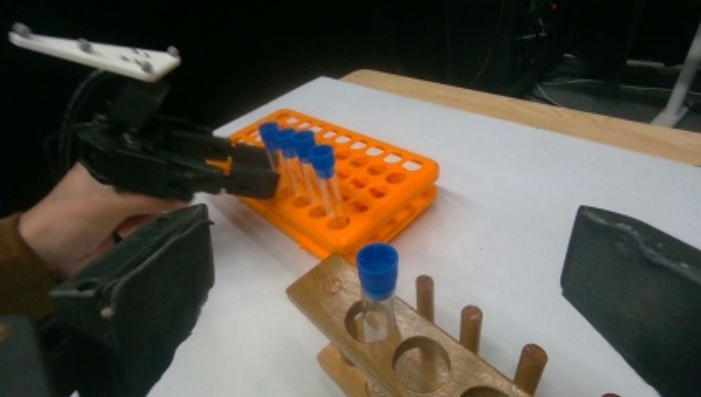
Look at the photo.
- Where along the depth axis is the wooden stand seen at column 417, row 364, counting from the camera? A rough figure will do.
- 0.15 m
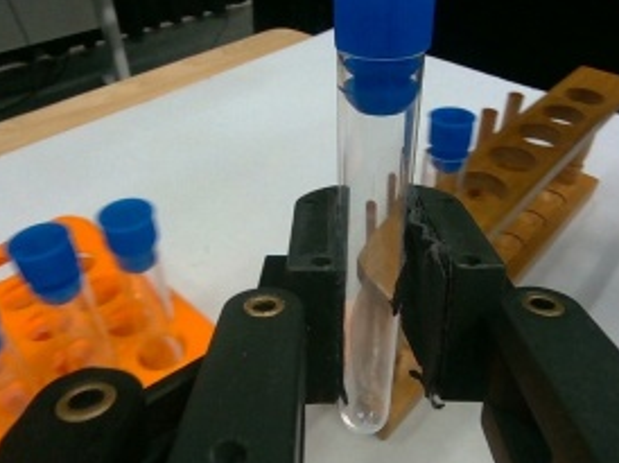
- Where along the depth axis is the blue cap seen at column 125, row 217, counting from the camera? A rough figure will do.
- 0.14 m
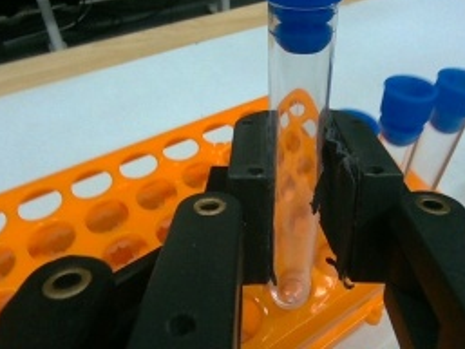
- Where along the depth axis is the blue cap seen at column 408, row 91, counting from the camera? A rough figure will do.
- 0.12 m
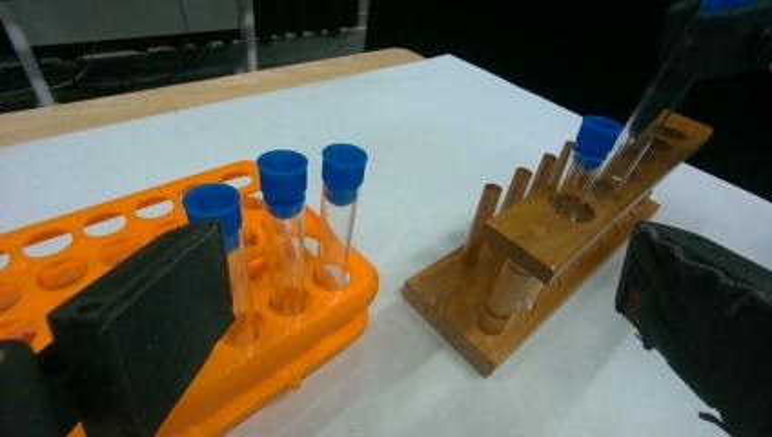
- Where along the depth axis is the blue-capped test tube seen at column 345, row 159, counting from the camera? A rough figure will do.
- 0.14 m
